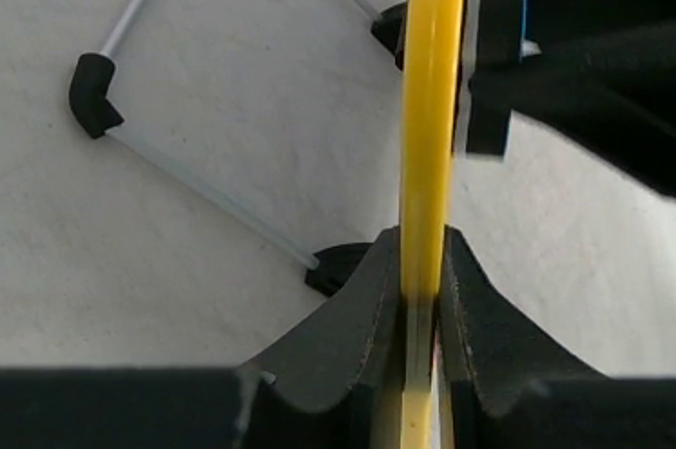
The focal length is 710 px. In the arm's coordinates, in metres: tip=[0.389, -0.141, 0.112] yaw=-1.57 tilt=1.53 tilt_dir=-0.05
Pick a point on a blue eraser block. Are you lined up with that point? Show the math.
Blue eraser block: at (519, 26)
Where the gripper would land, going straight down: (139, 355)
Offset right in the image: about 0.027 m
Offset up in the image: about 0.077 m
Image right, in the arm's axes = (cos(yaw), sin(yaw)) = (cos(-1.57), sin(-1.57)) = (0.001, -1.000)
Image up, in the arm's axes = (-sin(yaw), cos(yaw)) = (1.000, 0.001)
Move = offset right * image right + offset up * image up = 0.027 * (0.001, -1.000) + 0.077 * (1.000, 0.001) = (0.077, -0.027) m
Target = tip + move = (0.389, -0.141) + (0.077, -0.027) = (0.466, -0.168) m
Length of the move = sqrt(0.077^2 + (-0.027)^2) = 0.082 m
Lined up (within 0.02 m)? 0.082 >= 0.02, so no
